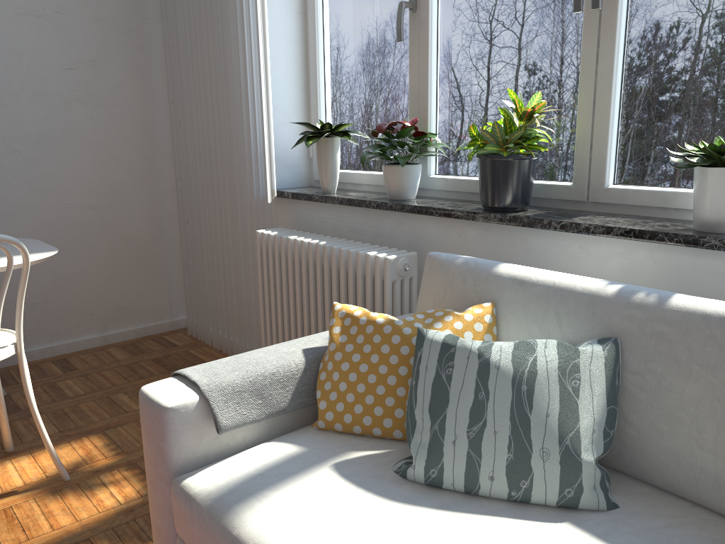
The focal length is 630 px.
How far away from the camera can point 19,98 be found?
321 cm

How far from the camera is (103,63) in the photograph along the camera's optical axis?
3440 mm

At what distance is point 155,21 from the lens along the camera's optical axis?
11.7 feet

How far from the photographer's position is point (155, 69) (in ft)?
11.9

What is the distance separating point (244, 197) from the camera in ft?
10.0

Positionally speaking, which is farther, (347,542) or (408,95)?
(408,95)

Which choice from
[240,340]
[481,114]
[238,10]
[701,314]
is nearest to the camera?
[701,314]

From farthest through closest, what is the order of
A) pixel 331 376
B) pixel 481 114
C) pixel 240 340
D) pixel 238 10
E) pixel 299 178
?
pixel 240 340 → pixel 299 178 → pixel 238 10 → pixel 481 114 → pixel 331 376

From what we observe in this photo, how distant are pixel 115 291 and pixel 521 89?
2616mm

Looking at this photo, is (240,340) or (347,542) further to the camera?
(240,340)

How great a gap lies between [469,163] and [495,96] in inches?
10.5

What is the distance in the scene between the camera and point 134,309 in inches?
149

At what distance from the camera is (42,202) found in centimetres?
336

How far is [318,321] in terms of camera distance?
250cm

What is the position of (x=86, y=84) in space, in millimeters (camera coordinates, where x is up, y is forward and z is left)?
(1073, 3398, 1497)

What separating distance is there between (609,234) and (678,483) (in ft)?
2.26

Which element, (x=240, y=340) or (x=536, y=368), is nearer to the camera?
(x=536, y=368)

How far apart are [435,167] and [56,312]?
2.31 m

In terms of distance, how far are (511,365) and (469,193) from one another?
118 cm

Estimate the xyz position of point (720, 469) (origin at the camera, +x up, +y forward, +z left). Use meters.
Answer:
(-0.36, 1.20, -0.68)

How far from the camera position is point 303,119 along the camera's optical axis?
3041 millimetres

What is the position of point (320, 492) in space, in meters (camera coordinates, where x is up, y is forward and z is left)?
(-0.44, 1.31, 0.09)

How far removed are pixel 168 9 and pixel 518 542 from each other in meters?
3.22
